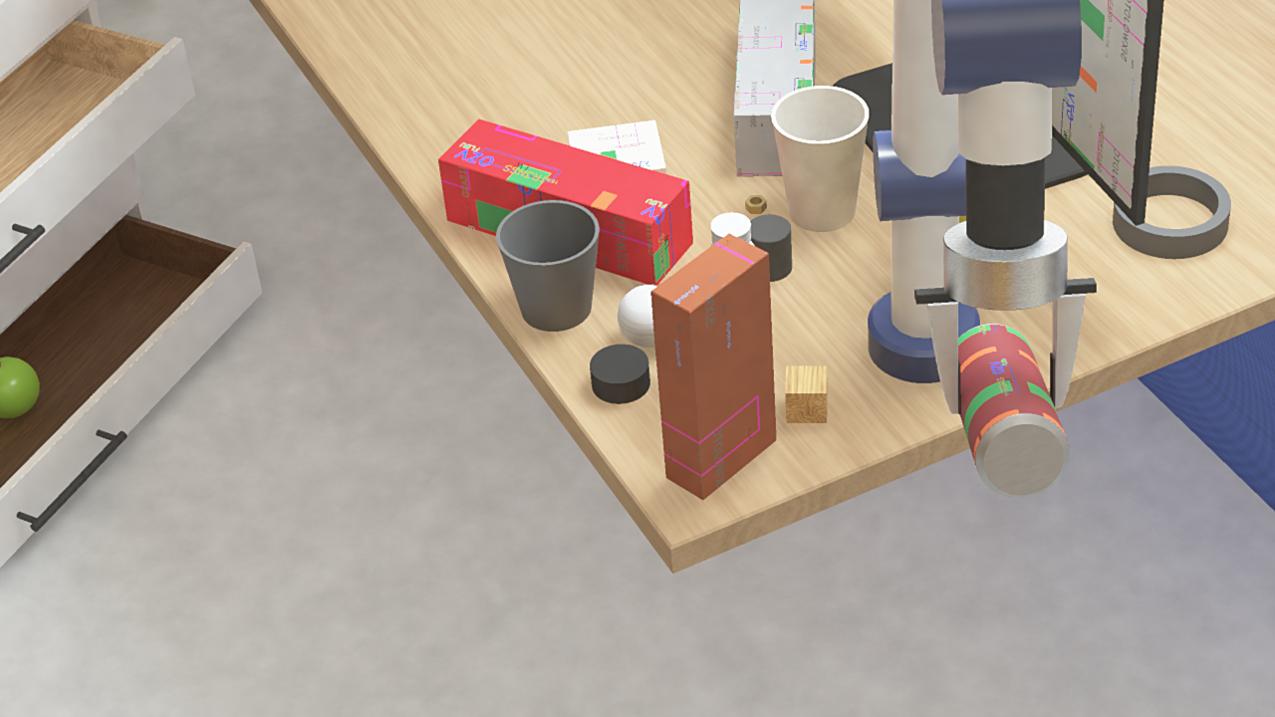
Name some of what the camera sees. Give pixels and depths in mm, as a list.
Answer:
- cup [551, 262]: 1970 mm
- nut [755, 204]: 2125 mm

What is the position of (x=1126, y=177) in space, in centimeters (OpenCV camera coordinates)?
(37.7, -13.9, 191.1)

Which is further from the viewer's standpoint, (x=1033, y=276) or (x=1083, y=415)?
(x=1083, y=415)

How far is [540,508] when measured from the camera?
9.304 feet

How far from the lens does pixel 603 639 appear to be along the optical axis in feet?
8.790

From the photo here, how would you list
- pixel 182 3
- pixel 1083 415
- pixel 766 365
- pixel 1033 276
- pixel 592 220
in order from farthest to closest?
pixel 182 3 → pixel 1083 415 → pixel 592 220 → pixel 766 365 → pixel 1033 276

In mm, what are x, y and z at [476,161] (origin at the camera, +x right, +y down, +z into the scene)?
(-136, -167, 2098)

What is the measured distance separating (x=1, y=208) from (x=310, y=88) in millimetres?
865

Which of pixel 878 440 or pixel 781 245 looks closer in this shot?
pixel 878 440

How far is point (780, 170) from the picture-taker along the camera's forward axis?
2.162 metres

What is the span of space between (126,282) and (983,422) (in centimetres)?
196.9

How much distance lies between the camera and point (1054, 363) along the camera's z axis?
4.706ft

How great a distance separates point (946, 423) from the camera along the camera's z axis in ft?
6.294

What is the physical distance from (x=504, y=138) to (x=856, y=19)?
0.410 meters

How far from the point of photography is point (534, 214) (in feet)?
6.666

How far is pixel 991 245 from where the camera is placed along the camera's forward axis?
1.387 m

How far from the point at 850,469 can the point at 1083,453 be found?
101.7 centimetres

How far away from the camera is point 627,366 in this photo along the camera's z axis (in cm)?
195.9
